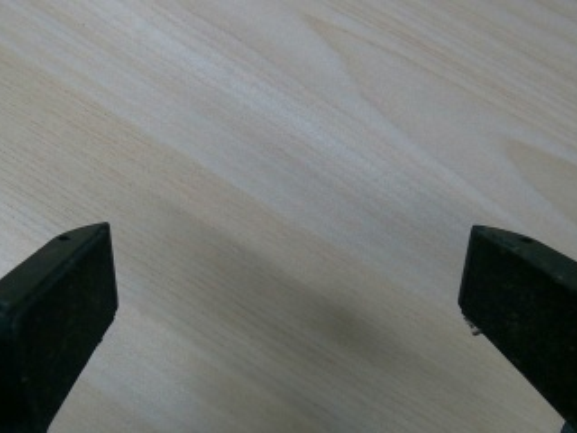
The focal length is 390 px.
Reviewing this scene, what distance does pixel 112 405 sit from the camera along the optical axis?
123mm

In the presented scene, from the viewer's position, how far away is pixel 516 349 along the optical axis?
8.2cm

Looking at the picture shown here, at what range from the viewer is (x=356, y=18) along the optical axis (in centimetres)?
15.0

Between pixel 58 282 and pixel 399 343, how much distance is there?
10.9 centimetres

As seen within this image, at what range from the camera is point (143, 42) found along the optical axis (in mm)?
141

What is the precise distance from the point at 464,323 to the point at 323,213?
60mm

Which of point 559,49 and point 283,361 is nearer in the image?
point 283,361

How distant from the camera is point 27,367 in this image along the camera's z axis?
0.188 ft

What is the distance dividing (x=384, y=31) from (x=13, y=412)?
158 millimetres

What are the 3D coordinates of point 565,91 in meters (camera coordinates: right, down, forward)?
(0.102, -0.046, 0.153)

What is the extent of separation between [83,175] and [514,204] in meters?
0.153

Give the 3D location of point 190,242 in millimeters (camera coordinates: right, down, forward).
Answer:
(-34, 9, 133)

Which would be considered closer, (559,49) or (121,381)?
(121,381)

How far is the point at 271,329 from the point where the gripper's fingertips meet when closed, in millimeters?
37

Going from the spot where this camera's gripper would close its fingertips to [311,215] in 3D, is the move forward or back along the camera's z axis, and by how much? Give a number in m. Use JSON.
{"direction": "forward", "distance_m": 0.025}

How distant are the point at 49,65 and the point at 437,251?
6.11 inches

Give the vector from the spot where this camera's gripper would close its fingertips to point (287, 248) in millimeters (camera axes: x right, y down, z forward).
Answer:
(1, 4, 23)

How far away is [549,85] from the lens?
15.3 centimetres

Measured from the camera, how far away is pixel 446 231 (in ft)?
0.465

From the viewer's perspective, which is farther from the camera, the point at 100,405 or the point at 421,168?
the point at 421,168

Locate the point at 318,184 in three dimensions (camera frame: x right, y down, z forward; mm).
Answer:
(10, -11, 140)

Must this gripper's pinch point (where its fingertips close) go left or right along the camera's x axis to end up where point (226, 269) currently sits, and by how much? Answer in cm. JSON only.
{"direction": "left", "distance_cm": 2.0}

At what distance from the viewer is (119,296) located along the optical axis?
0.128 m

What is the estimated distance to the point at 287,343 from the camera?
0.131 metres

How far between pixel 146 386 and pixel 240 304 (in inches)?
1.61
